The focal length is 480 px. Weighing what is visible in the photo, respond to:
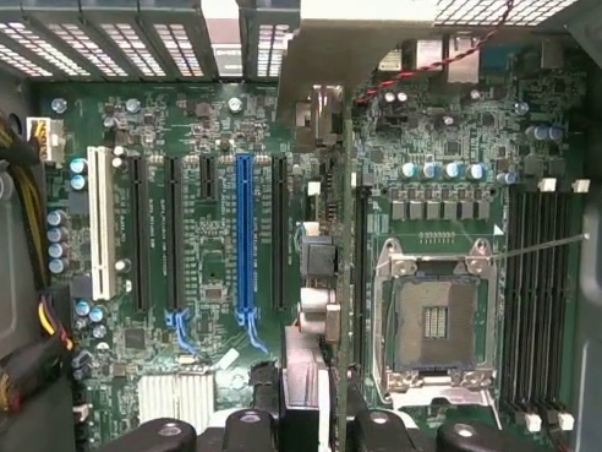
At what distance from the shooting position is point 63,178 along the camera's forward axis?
0.896ft

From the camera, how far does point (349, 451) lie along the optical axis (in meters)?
0.11

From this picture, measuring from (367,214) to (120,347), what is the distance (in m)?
0.17

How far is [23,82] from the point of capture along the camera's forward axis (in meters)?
0.26

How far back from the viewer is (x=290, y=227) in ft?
0.94

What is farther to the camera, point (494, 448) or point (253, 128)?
point (253, 128)

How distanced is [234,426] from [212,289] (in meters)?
0.19

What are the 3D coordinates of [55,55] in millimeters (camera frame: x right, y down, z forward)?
(-114, -79, 220)

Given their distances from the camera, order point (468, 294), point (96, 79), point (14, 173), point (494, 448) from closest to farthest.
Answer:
point (494, 448) < point (14, 173) < point (96, 79) < point (468, 294)

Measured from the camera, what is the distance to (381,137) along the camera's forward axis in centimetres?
29.0

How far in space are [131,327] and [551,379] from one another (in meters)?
0.26

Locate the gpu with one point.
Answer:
(308,306)

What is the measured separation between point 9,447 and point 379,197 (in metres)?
0.23

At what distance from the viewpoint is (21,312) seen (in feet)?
0.83

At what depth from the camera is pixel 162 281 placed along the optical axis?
28.2 centimetres

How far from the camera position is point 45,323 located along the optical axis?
0.797 feet

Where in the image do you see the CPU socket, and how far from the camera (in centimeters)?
(432, 314), 30.0 centimeters

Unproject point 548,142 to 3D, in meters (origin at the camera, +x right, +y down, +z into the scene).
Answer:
(0.151, -0.051, 0.301)

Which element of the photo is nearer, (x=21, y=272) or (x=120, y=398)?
(x=21, y=272)
